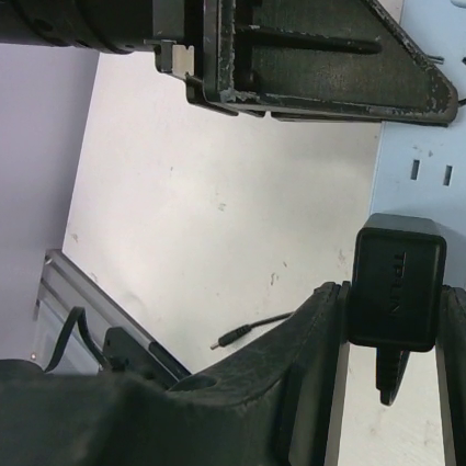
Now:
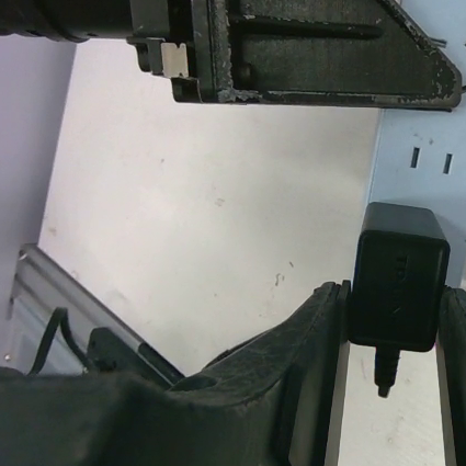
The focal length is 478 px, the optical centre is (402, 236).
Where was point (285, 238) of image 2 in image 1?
[280, 239]
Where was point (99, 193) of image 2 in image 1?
[115, 200]
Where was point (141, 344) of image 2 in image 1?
[152, 343]
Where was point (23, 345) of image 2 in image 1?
[47, 345]
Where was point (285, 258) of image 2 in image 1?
[279, 258]
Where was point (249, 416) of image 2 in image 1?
on the gripper
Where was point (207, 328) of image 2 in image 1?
[210, 326]
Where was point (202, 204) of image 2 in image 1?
[206, 209]
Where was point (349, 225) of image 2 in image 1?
[336, 226]
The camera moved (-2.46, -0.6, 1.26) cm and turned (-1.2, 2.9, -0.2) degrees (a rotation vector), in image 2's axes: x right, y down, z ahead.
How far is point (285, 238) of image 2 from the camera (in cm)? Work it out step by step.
Same point in image 1: (280, 239)
Lens distortion: small
Without the rotation = (280, 239) rotated by (1.2, -2.9, 0.2) degrees = (254, 228)
Shift in x = 254 − 285 = -31 px
Pixels from centre = 254 − 402 = -148 px
Depth = (focal length × move right − pixels from centre × move ahead) / shift = (478 × (-2.46) − (-148) × 1.26) / (-31) = (-1175.88 − (-186.48)) / (-31) = -989.4 / (-31) = 31.9 cm
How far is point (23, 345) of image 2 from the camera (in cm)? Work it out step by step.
Same point in image 1: (47, 345)
Lens distortion: too large to triangulate
Depth by eye ≈ 52.4 cm
